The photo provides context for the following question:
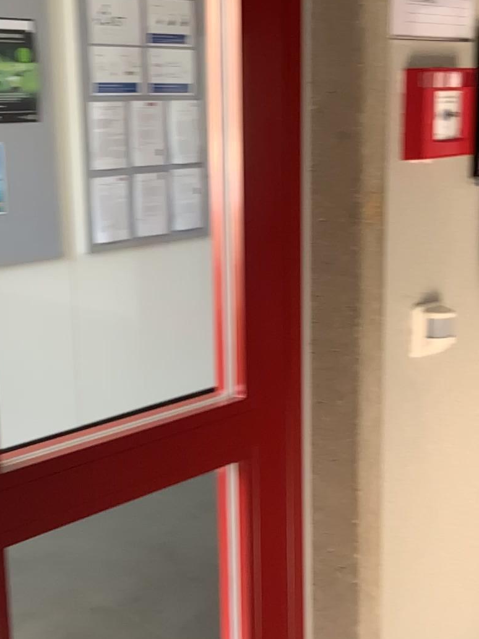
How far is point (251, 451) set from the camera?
1441 mm

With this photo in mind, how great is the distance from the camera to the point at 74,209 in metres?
4.46

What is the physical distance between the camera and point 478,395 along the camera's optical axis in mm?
1821

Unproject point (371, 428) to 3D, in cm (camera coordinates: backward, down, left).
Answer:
(-152, 16, -20)

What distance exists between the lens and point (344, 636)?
5.15 ft

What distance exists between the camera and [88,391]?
469cm

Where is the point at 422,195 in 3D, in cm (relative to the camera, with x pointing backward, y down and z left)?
(-160, -20, -29)

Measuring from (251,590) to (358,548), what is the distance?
0.18 metres

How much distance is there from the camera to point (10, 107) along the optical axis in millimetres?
4147

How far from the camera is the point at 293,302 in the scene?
1474 mm

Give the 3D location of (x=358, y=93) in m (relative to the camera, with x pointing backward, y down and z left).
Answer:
(-1.39, -0.31, -0.16)

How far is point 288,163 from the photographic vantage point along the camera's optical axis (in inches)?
56.2

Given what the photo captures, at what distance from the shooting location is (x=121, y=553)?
342 centimetres

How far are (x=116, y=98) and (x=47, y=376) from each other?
1.32 meters
